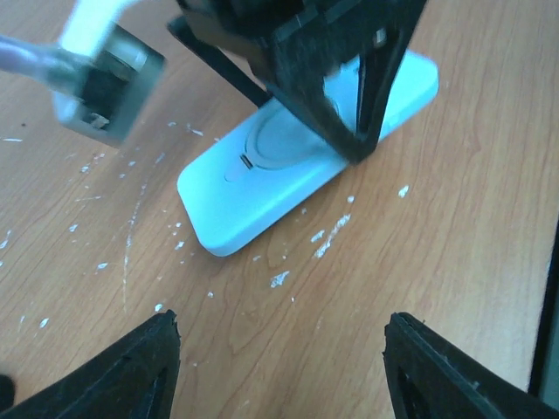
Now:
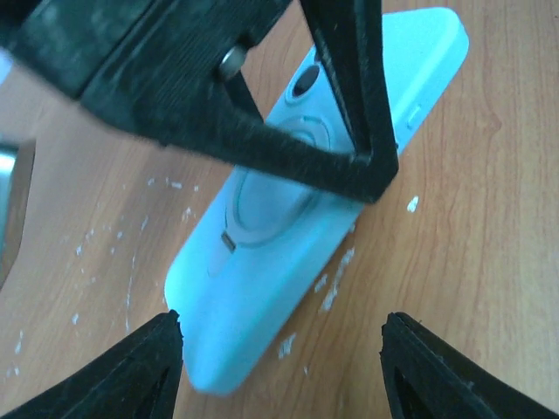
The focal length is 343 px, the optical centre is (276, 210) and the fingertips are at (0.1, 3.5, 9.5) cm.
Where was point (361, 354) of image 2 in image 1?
[341, 292]
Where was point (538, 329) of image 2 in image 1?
[475, 293]
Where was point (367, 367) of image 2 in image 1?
[344, 302]
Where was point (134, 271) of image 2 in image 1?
[143, 197]
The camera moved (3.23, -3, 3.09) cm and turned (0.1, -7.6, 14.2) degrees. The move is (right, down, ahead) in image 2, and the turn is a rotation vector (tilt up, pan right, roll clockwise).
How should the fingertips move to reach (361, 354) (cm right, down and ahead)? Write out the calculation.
Same point in image 1: (341, 292)
Lens distortion: small
Without the rotation = (341, 292) rotated by (-0.1, 7.6, -14.2) degrees = (408, 271)
Shift in y = 271 − 354 = -83 px
Pixels from centre = 271 − 210 = 61 px
Depth = (focal length × move down − pixels from centre × move ahead) / shift = (343 × (-3) − 61 × 3.09) / (-83) = (-1029 − 188.49) / (-83) = -1217.49 / (-83) = 14.7 cm
Right of the camera = (x − centre x) × depth / focal length = (361 − 276) × 14.7 / 343 = 3.6 cm
Down from the camera = (y − centre y) × depth / focal length = (354 − 210) × 14.7 / 343 = 6.2 cm
From the fingertips = (right, down, depth) − fingertips = (3.6, 6.2, 14.7) − (0.1, 3.5, 9.5) = (3.5, 2.7, 5.2) cm
Is that point where the fingertips would close? no
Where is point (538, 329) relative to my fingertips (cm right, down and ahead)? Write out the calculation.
Same point in image 1: (475, 293)
Lens distortion: small
Without the rotation = (475, 293) rotated by (-0.1, 7.6, -14.2) degrees = (557, 239)
Shift in y = 239 − 329 = -90 px
Pixels from centre = 239 − 210 = 29 px
Depth = (focal length × move down − pixels from centre × move ahead) / shift = (343 × (-3) − 29 × 3.09) / (-90) = (-1029 − 89.61) / (-90) = -1118.61 / (-90) = 12.4 cm
Right of the camera ≈ 9.6 cm
Down from the camera ≈ 4.4 cm
From the fingertips = (right, down, depth) − fingertips = (9.6, 4.4, 12.4) − (0.1, 3.5, 9.5) = (9.5, 0.9, 2.9) cm
Is that point where the fingertips would close? no
